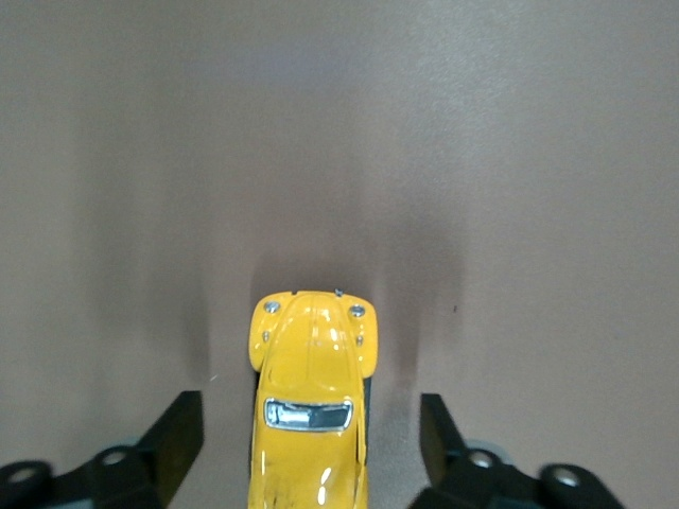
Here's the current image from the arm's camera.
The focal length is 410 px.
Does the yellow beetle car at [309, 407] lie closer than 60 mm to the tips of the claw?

Yes.

